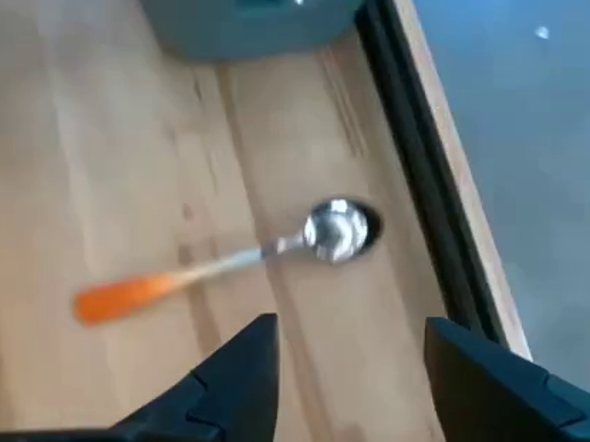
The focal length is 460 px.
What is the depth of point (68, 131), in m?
0.244
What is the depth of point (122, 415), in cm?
22.4
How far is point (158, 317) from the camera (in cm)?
23.6
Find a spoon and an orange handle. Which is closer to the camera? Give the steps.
Spoon: pixel (341, 228), depth ≈ 25.9 cm
Orange handle: pixel (117, 299), depth ≈ 22.7 cm
Depths: 22.7 < 25.9
Closer to the camera: orange handle
